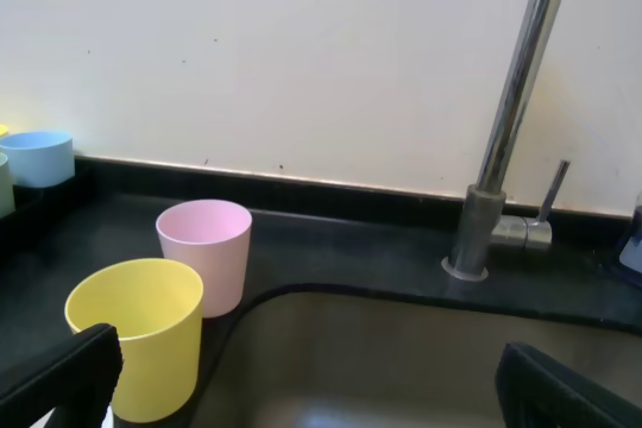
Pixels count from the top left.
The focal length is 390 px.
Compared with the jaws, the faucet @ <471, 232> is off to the right.
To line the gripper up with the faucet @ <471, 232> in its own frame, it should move 6 in to the right and 5 in down.
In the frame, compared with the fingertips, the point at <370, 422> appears lower.
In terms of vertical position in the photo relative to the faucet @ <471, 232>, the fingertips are further down.
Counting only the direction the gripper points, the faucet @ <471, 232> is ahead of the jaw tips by 11 in.
